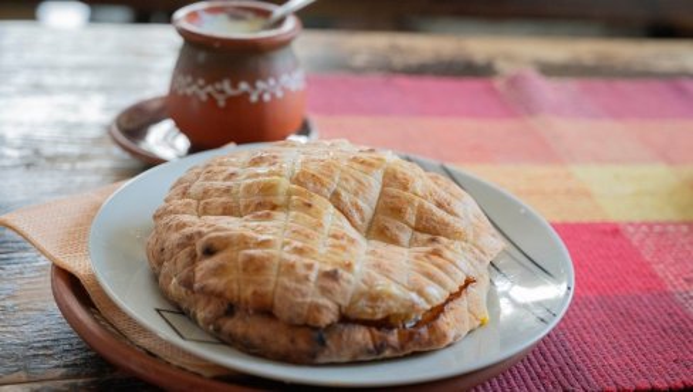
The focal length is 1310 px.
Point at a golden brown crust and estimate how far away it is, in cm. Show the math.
Pixel: (321, 250)
Opposite edges: (151, 236), (486, 264)
Apparent size = √((486 − 151)² + (264 − 236)²) = 336 px
True size ≈ 16.6 cm
Distance from the camera = focal length × true size / apparent size = 1310 × 16.6 / 336 = 64.7 cm
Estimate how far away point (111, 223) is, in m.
0.71
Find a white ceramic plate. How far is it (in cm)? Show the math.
Pixel: (499, 341)
Opposite edges: (94, 269), (567, 303)
Apparent size = √((567 − 94)² + (303 − 269)²) = 474 px
True size ≈ 24.5 cm
Distance from the camera = focal length × true size / apparent size = 1310 × 24.5 / 474 = 67.7 cm
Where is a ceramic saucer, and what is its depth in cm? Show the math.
Pixel: (164, 132)
Opposite edges: (108, 131), (317, 135)
Apparent size = √((317 − 108)² + (135 − 131)²) = 209 px
True size ≈ 14.9 cm
Distance from the camera = focal length × true size / apparent size = 1310 × 14.9 / 209 = 93.4 cm
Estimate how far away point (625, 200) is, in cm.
91.5
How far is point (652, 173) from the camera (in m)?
0.97
